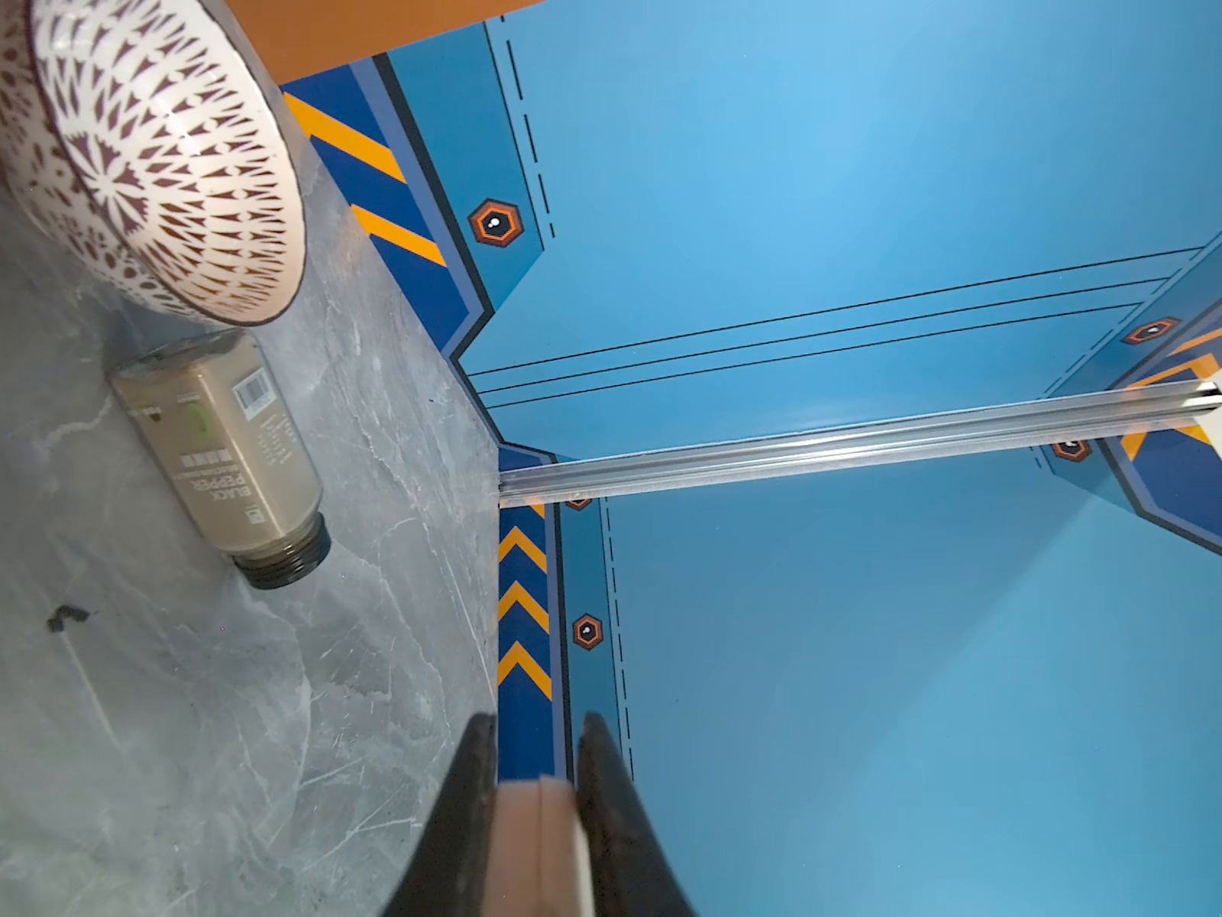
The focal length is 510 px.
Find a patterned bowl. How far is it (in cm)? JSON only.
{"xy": [146, 157], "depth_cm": 21.1}
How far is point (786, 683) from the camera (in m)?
0.66
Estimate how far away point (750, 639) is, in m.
0.69
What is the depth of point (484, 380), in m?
0.63
